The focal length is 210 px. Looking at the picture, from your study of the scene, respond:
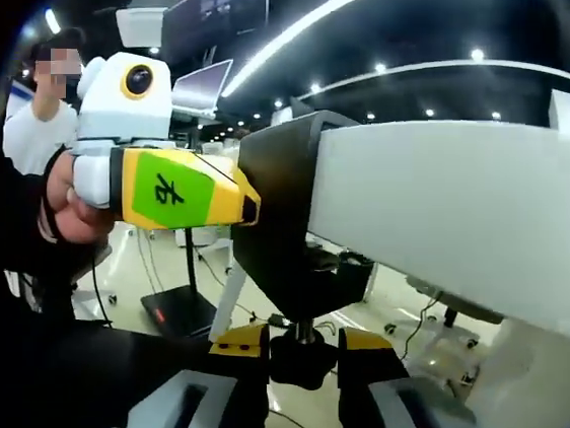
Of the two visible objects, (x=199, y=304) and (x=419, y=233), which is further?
(x=199, y=304)

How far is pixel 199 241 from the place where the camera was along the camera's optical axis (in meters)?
1.907

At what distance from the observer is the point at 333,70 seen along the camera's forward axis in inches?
121.70

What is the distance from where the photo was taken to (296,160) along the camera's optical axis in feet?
0.172

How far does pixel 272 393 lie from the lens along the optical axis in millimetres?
580

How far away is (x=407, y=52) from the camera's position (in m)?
1.997

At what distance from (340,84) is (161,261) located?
3952mm

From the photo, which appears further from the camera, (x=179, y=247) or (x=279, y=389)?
(x=179, y=247)

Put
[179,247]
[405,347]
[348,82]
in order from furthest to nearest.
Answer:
[348,82] → [179,247] → [405,347]

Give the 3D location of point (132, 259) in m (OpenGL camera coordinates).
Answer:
(-1.318, -0.361, -1.462)

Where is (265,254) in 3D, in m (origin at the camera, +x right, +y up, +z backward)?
(-0.006, -0.013, -0.068)

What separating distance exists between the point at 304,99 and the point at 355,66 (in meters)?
1.705

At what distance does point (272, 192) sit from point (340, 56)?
3.711 m

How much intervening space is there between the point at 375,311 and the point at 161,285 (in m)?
1.418

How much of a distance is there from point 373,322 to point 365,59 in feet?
11.462

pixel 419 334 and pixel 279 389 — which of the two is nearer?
pixel 279 389

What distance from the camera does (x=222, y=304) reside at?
73.4cm

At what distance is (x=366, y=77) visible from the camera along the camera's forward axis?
9.632 ft

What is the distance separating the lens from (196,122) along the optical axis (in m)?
0.678

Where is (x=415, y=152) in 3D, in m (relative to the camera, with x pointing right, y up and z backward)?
(0.022, 0.011, -0.031)

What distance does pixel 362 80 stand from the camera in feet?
10.182

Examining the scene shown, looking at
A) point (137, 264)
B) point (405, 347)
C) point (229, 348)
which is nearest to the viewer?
point (229, 348)

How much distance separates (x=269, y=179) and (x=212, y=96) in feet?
2.467
